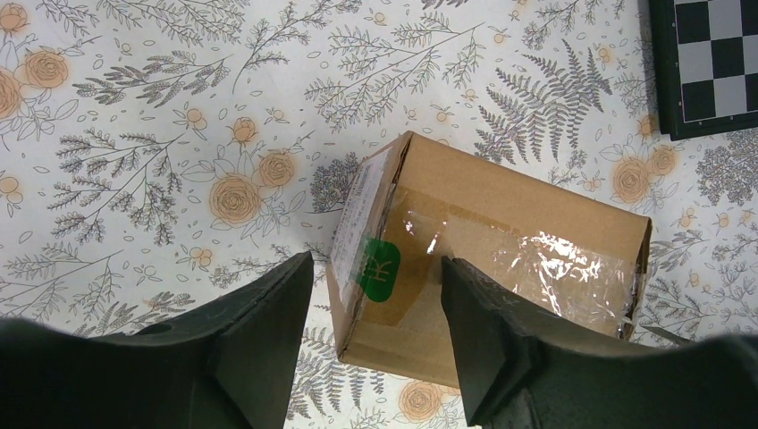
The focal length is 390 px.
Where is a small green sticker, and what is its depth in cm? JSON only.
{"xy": [377, 276], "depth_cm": 14.7}
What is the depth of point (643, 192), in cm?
37.5
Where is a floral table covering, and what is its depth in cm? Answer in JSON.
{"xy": [198, 112], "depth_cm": 29.7}
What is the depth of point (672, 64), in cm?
34.9
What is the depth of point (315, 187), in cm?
31.7
